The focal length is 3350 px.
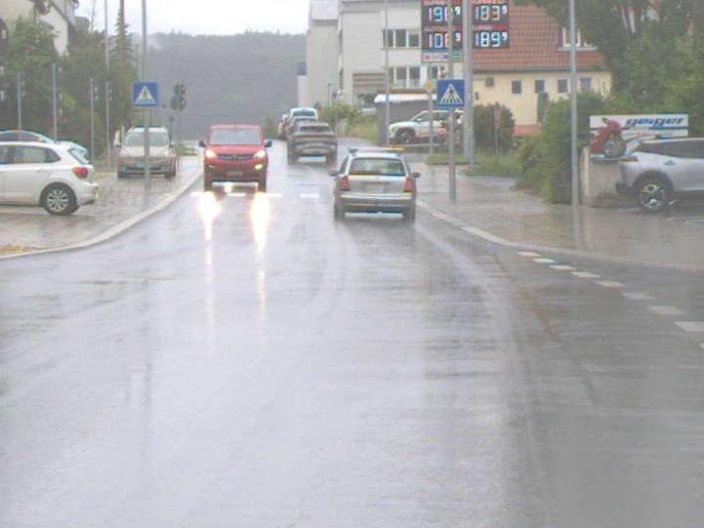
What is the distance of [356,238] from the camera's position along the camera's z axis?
6901 centimetres

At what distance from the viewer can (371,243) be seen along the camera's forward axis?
68.9 metres

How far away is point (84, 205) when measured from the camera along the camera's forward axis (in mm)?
65755

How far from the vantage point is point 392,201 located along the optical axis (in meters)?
68.7

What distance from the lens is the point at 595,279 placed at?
4236 cm

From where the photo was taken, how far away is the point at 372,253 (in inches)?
2711
